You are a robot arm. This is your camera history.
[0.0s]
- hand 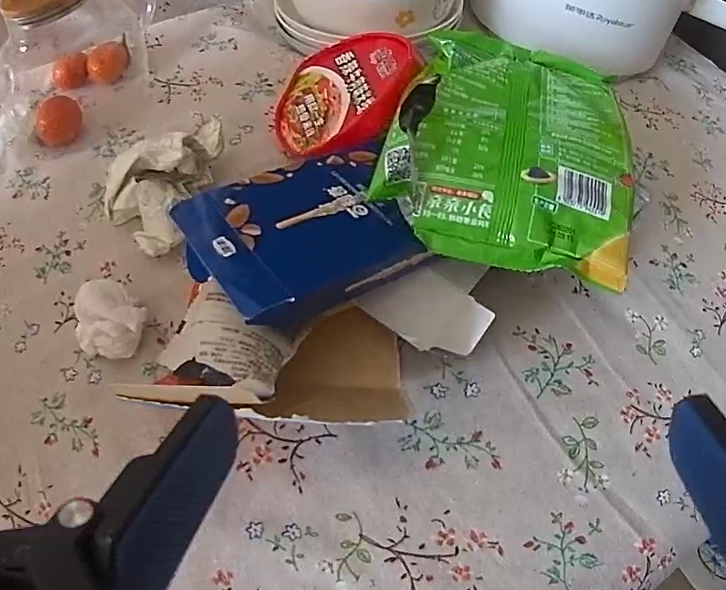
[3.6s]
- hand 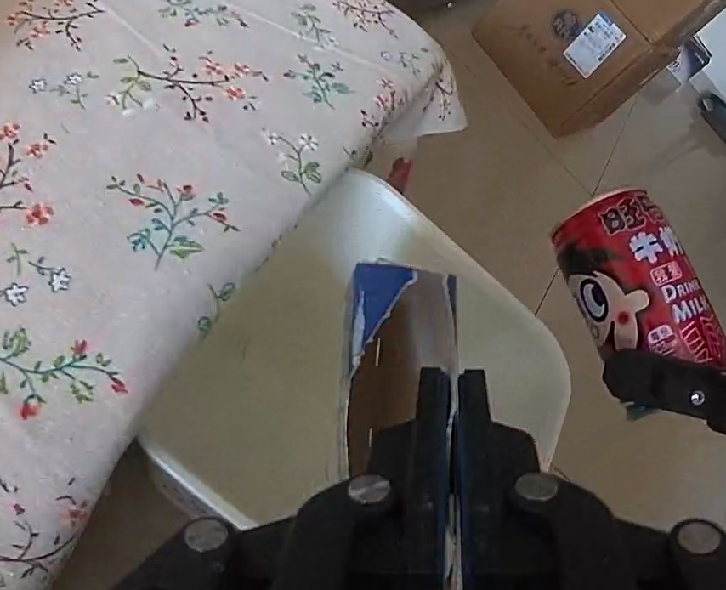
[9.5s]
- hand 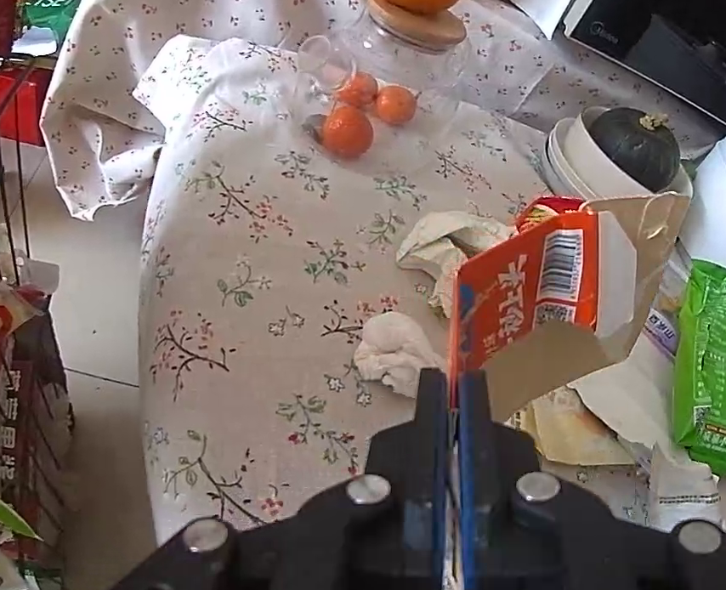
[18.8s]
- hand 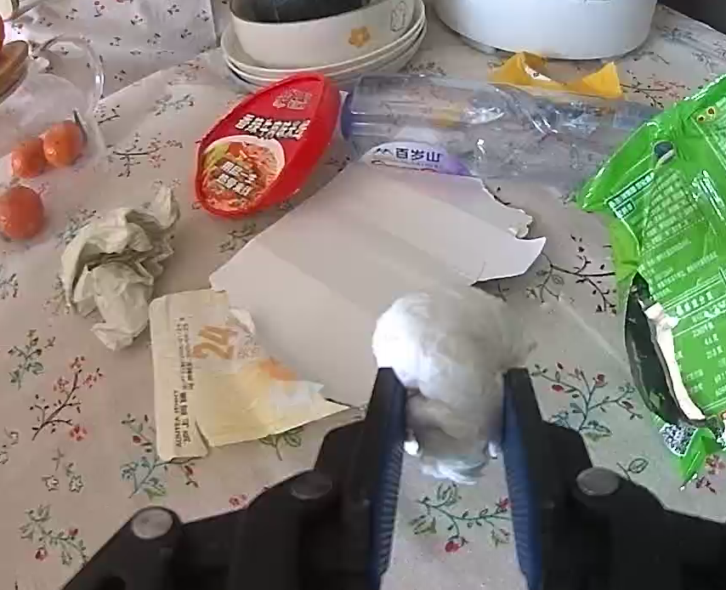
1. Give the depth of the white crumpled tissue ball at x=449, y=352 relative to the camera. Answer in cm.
10.9
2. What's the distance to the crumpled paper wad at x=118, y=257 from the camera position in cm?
28.8
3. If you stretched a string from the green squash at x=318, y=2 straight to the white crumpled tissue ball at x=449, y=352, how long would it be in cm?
32.7
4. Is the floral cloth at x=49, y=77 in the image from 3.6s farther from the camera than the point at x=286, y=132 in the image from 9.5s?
no
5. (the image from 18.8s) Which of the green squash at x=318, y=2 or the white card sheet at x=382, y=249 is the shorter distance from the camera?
white card sheet
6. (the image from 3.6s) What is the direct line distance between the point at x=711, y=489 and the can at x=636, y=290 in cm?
90.4
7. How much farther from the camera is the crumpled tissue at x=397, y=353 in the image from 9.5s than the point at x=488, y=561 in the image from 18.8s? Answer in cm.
9.5
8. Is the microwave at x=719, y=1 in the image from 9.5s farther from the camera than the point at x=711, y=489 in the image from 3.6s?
no
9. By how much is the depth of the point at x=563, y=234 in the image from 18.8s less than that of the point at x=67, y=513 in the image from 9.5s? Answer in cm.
13.6
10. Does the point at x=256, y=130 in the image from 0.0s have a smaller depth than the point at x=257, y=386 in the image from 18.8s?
no
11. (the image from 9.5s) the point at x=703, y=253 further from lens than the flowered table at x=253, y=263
yes
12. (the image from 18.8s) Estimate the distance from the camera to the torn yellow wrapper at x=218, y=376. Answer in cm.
25.7
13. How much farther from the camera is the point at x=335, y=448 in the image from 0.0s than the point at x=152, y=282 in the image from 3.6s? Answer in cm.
7.7
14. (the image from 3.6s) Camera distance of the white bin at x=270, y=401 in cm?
35.2
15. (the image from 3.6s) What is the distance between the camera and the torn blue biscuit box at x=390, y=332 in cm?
14.3
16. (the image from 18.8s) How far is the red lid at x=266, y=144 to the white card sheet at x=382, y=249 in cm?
10.9
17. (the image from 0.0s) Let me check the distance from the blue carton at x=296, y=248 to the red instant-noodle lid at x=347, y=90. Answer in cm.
14.6
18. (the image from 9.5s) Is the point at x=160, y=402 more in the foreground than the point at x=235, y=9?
yes
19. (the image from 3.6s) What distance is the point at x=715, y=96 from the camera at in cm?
199.2
